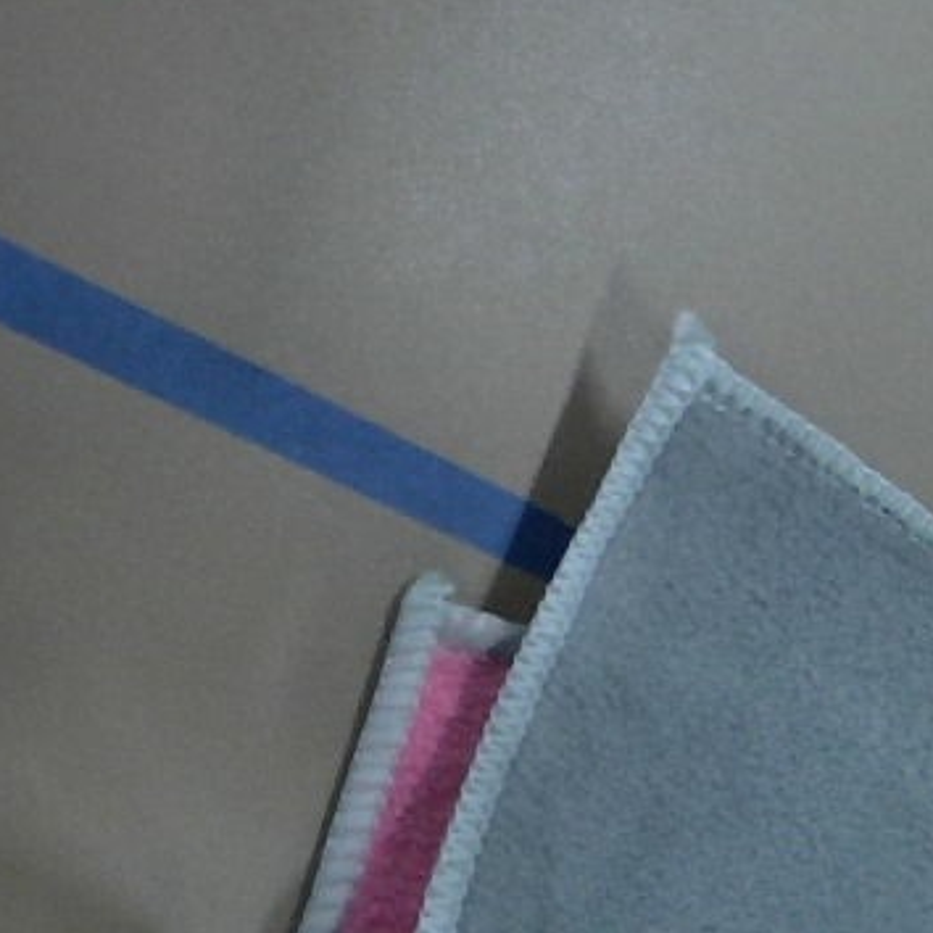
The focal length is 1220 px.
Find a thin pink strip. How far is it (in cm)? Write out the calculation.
Location: (396, 900)
Opposite edges: (324, 836), (433, 869)
Apparent span = √((433 − 324)² + (869 − 836)²) = 114 px
Physical span ≈ 1.7 cm
Depth = focal length × physical span ÷ apparent span = 1220 × 1.7 ÷ 114 = 18.2 cm
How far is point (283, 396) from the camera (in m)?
0.171
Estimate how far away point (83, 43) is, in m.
0.159
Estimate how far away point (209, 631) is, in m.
0.167
